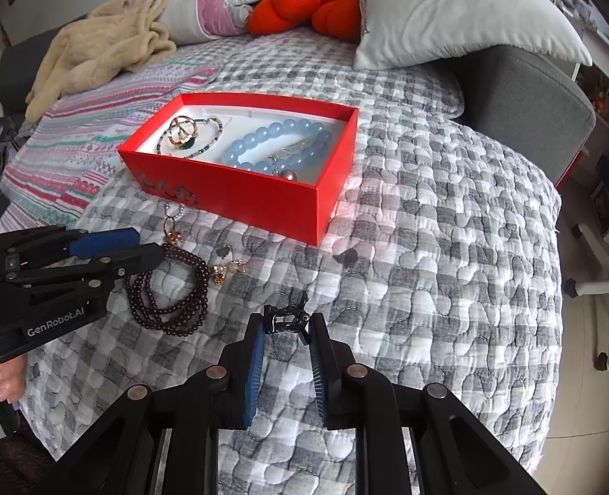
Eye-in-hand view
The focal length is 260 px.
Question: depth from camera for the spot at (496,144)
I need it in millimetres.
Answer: 244mm

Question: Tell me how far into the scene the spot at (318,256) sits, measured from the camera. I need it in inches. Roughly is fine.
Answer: 7in

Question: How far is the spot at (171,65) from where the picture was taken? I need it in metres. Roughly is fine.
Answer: 0.50m

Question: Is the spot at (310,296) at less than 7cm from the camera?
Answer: No

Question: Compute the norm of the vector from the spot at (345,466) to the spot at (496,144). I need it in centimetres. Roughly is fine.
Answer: 36cm

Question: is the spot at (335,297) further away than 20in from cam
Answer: No

